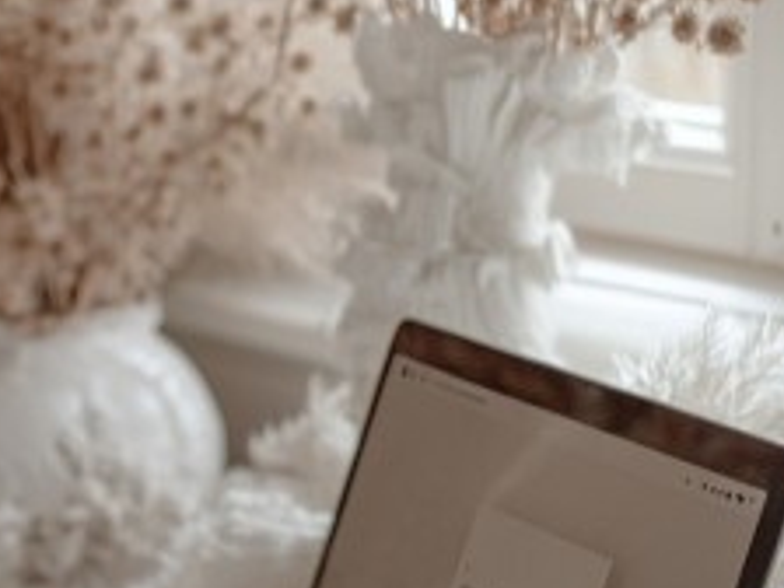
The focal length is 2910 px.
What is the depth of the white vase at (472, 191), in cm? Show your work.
Edge pixels: (364, 27), (364, 410)
Real span ≈ 17.5 cm
Apparent span = 410 - 27 = 383 px
Distance = focal length × real span / apparent span = 2910 × 17.5 / 383 = 133.0 cm
